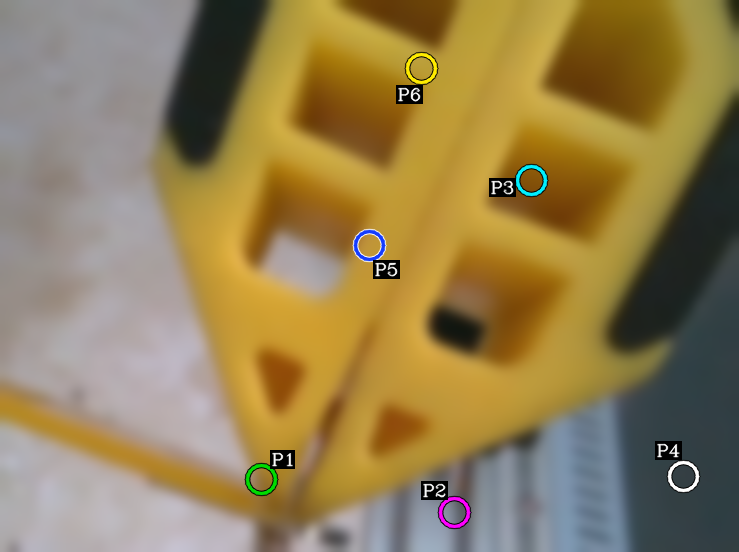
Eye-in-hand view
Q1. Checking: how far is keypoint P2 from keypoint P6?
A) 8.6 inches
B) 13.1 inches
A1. B

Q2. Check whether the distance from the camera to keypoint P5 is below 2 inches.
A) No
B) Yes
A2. A

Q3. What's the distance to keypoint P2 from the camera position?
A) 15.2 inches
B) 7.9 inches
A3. A

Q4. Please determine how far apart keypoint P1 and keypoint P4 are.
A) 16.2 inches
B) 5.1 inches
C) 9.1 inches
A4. A

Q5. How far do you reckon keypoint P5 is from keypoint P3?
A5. 0.7 inches

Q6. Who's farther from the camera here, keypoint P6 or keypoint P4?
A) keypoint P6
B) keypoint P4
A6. B

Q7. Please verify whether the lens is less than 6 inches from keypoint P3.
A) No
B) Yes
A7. B

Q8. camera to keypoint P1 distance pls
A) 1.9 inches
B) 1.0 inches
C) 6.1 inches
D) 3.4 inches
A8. D

